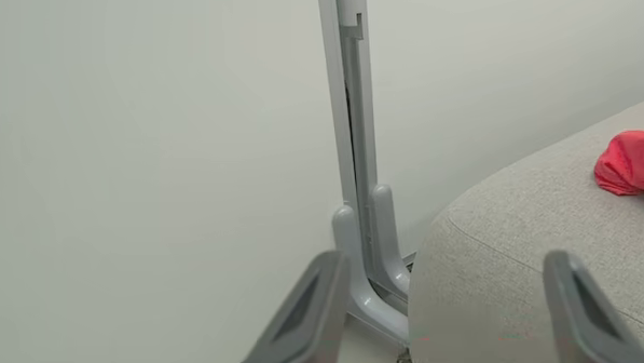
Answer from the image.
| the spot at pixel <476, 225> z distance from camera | 53 cm |
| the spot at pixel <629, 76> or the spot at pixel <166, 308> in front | the spot at pixel <166, 308> |
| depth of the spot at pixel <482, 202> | 56 cm |
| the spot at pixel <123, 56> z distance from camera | 58 cm |
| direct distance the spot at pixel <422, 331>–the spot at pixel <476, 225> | 15 cm |
